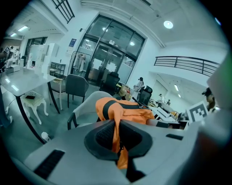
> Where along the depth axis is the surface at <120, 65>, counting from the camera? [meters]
Approximately 3.208 meters
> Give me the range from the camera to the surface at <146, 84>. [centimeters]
Approximately 374.7 centimeters
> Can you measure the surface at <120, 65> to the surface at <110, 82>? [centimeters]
Approximately 179.7 centimeters
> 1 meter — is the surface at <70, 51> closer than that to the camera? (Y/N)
N
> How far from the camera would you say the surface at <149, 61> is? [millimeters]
Approximately 3128 millimeters
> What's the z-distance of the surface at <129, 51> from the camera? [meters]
Approximately 2.981 meters
